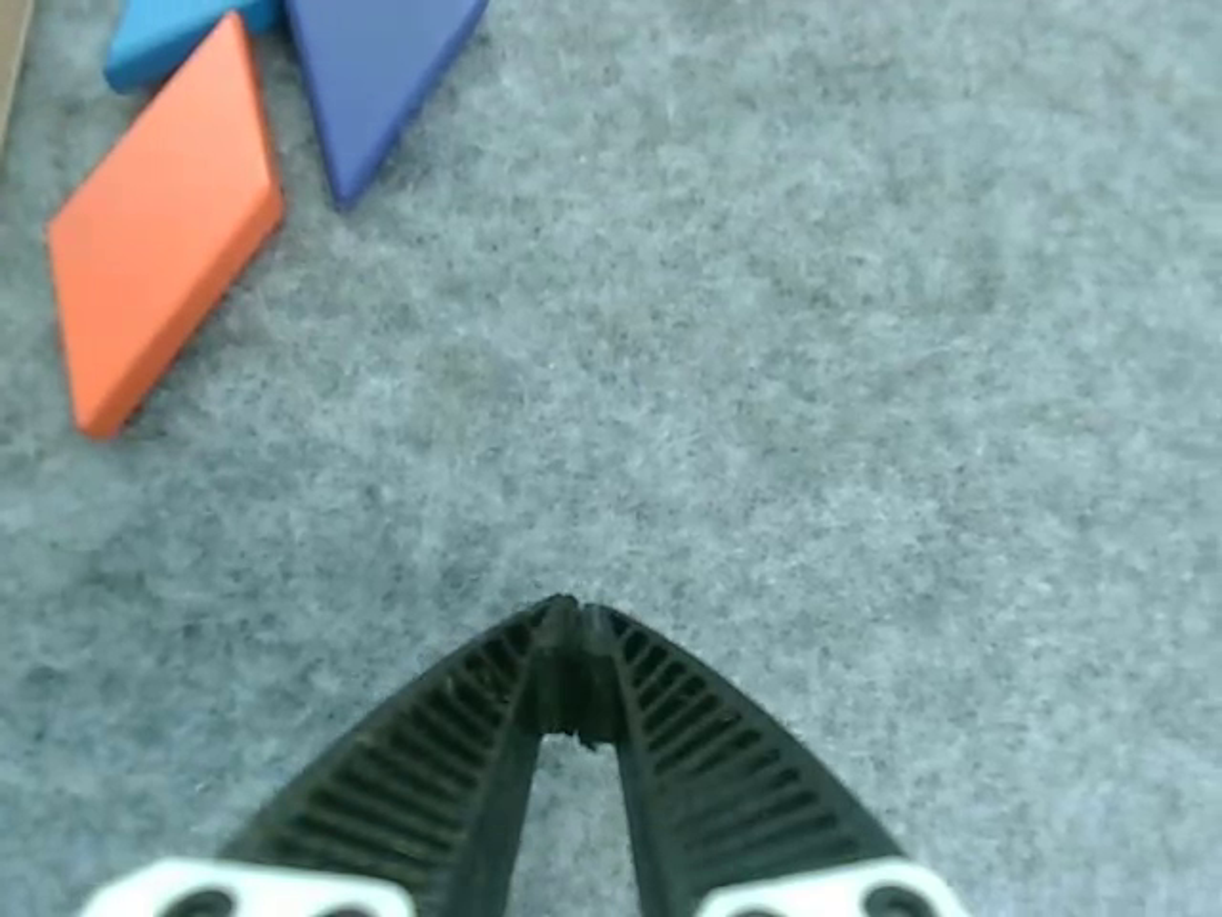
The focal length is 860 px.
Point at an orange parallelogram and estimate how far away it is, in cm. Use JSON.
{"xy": [180, 205], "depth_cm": 13.8}
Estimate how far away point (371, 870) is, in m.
0.08
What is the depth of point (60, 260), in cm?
13.4
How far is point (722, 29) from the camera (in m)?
0.16
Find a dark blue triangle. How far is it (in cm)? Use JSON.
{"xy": [375, 56], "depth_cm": 14.4}
